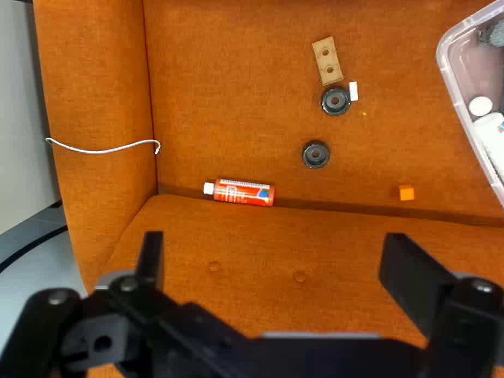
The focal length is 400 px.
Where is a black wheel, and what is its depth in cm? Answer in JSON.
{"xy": [316, 154], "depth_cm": 90.4}
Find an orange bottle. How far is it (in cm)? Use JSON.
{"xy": [242, 192], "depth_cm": 95.8}
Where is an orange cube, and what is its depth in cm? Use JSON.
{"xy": [407, 192], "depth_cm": 88.6}
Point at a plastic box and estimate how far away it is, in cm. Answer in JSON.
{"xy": [471, 77], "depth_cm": 78.8}
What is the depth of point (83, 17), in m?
0.80
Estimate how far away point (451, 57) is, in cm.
78.4
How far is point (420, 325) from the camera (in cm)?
13.5
